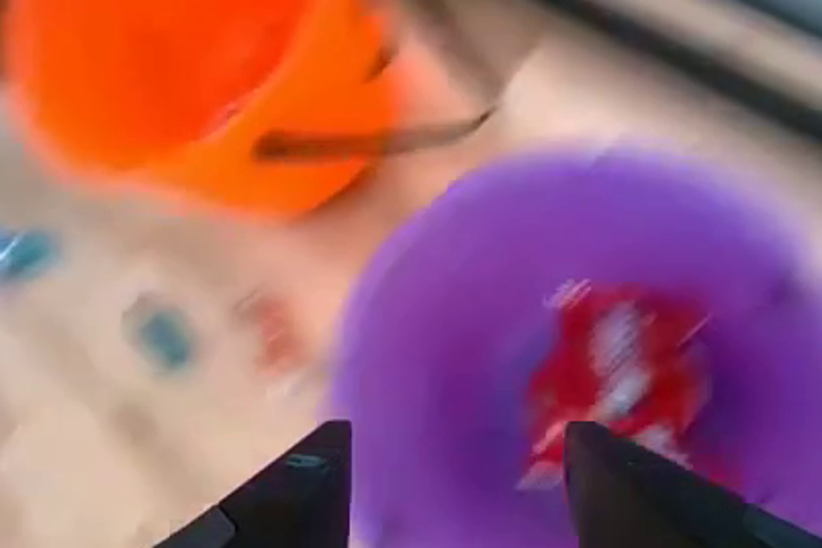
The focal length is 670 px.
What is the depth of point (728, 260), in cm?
22.9
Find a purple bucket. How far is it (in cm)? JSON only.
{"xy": [612, 217], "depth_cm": 24.8}
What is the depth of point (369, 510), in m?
0.240
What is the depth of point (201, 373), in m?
0.417
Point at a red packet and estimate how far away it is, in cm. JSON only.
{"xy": [622, 371], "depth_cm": 29.3}
